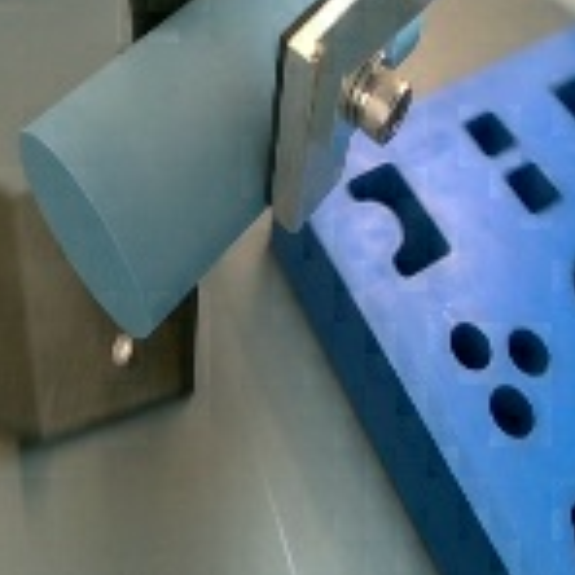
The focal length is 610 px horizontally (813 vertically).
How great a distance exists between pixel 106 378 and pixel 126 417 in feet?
0.058

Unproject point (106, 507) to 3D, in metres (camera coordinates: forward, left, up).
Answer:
(0.280, 0.084, -0.077)

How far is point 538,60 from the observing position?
38.6 cm

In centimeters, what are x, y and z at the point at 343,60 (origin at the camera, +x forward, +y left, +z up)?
(11.9, -1.1, 3.3)

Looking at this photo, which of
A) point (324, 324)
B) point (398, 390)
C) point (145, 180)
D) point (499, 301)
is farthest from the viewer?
point (324, 324)

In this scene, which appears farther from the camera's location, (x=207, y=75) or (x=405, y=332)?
(x=405, y=332)

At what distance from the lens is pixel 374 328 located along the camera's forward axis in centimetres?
28.6

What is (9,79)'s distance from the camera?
1.258 ft

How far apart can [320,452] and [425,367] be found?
2.48 inches

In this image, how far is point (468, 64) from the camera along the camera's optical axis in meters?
0.456

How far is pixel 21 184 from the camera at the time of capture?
0.349 metres

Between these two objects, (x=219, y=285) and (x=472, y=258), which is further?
(x=219, y=285)

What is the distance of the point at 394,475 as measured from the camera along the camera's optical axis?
0.304m

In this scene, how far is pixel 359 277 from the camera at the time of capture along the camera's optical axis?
29.6cm

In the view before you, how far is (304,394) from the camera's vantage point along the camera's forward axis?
32.2cm

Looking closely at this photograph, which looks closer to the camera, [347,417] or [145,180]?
[145,180]

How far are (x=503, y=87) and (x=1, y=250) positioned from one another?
0.970 feet

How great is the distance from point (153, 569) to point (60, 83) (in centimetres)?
24.8

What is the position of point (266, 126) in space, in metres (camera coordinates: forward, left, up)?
(0.142, 0.005, 0.029)

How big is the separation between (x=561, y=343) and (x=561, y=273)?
0.031 metres

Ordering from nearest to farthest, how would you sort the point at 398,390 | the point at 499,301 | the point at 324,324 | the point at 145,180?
1. the point at 145,180
2. the point at 398,390
3. the point at 499,301
4. the point at 324,324

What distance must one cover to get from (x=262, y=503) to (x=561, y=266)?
17.0cm

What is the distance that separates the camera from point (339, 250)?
30.2cm
